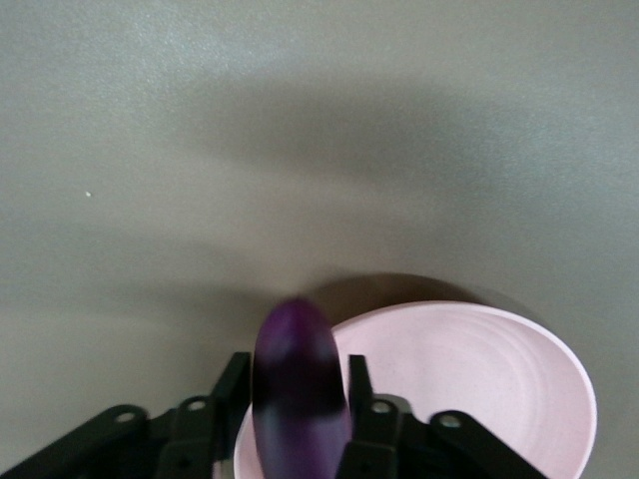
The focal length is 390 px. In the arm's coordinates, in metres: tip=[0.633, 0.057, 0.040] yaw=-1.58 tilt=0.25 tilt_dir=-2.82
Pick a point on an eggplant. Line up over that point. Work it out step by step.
Eggplant: at (301, 409)
Where the gripper would land: (298, 390)
Offset right in the picture ≈ 0.000 m
Offset up in the picture ≈ 0.014 m (measured parallel to the ground, though from here the point appears below the landing spot)
Picture right, in the arm's axes = (cos(yaw), sin(yaw)) = (cos(-1.58), sin(-1.58)) = (-0.009, -1.000)
Picture up, in the arm's axes = (-sin(yaw), cos(yaw)) = (1.000, -0.009)
Move = offset right × picture right + offset up × picture up = 0.000 × (-0.009, -1.000) + 0.014 × (1.000, -0.009) = (0.014, 0.000) m
New position = tip + move = (0.633, 0.057) + (0.014, 0.000) = (0.647, 0.057) m
Length of the move = √(0.014² + 0.000²) = 0.014 m
Lined up before moving (within 0.02 m)? 0.014 < 0.02, so yes
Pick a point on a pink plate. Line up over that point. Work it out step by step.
Pink plate: at (482, 361)
Where the gripper would land: (298, 390)
Offset right in the picture ≈ 0.103 m
Offset up in the picture ≈ -0.022 m (measured parallel to the ground, though from here the point appears above the landing spot)
Picture right, in the arm's axes = (cos(yaw), sin(yaw)) = (cos(-1.58), sin(-1.58)) = (-0.009, -1.000)
Picture up, in the arm's axes = (-sin(yaw), cos(yaw)) = (1.000, -0.009)
Move = offset right × picture right + offset up × picture up = 0.103 × (-0.009, -1.000) + (-0.022) × (1.000, -0.009) = (-0.023, -0.103) m
New position = tip + move = (0.633, 0.057) + (-0.023, -0.103) = (0.610, -0.046) m
Length of the move = √((-0.023)² + (-0.103)²) = 0.106 m
Lined up before moving (within 0.02 m)? 0.106 ≥ 0.02, so no
